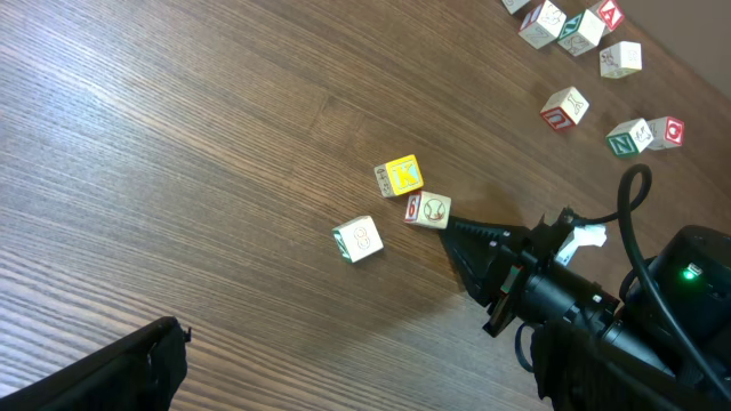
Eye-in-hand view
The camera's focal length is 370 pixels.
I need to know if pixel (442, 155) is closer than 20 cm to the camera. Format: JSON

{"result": false}

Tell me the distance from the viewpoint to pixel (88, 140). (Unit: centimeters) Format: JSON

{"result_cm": 27.7}

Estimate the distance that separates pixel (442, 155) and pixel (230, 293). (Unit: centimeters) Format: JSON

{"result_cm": 23.3}

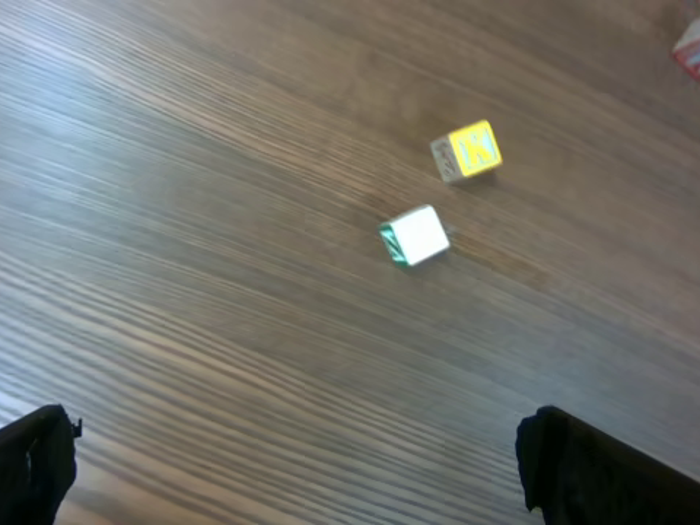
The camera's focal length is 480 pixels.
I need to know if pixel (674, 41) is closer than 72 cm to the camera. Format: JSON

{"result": true}

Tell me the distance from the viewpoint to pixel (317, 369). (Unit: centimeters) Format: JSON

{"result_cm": 32.4}

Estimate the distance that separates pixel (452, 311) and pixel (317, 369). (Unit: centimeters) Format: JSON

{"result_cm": 10.5}

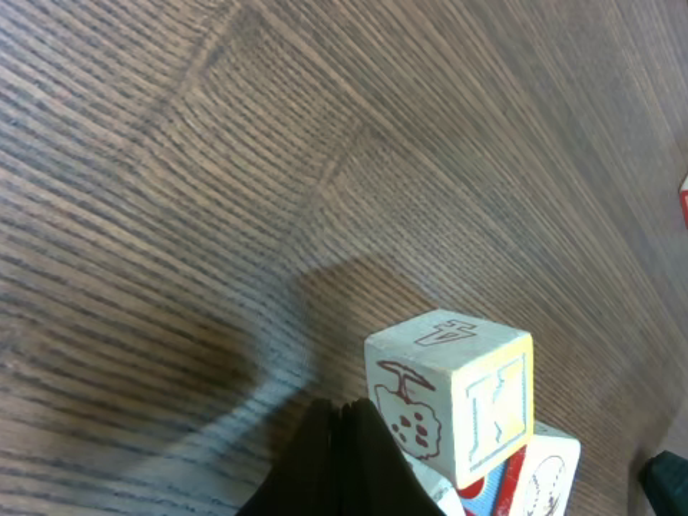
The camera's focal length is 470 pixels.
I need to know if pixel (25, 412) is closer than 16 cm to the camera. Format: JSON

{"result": true}

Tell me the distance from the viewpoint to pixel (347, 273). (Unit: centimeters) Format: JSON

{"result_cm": 11.6}

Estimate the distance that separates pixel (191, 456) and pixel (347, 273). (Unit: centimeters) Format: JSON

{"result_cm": 5.4}

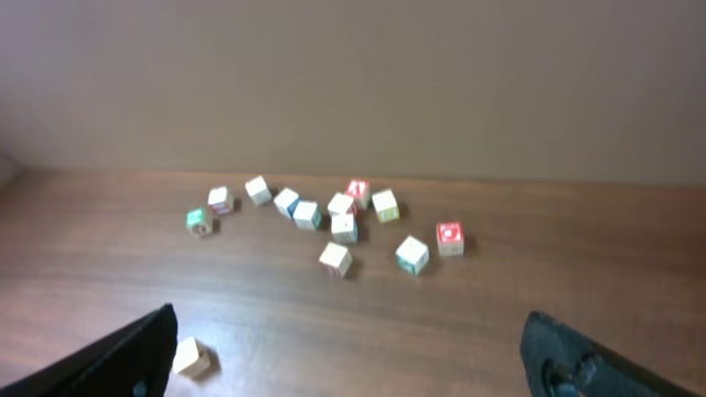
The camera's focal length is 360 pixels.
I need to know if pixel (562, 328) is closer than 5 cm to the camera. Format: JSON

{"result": false}

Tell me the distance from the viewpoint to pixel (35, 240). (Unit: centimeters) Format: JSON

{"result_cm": 66.1}

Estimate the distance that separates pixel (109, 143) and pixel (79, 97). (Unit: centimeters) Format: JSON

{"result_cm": 10.7}

